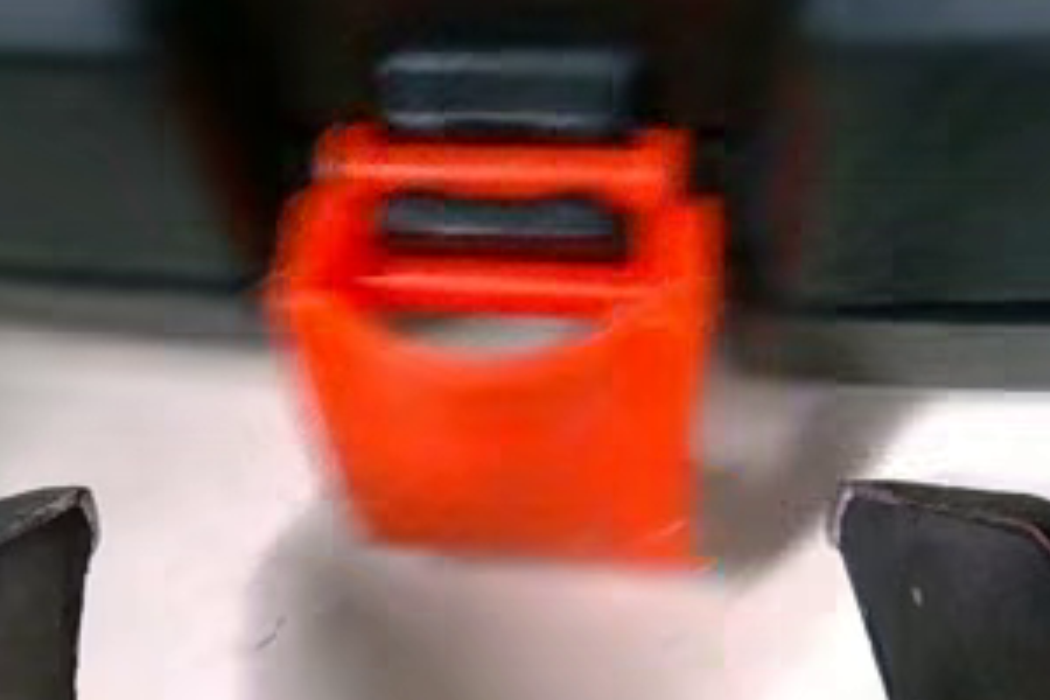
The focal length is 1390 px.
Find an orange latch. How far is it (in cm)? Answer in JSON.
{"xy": [540, 449], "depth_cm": 8.9}
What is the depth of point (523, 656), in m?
0.12
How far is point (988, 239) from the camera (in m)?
0.08
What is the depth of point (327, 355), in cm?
8.5
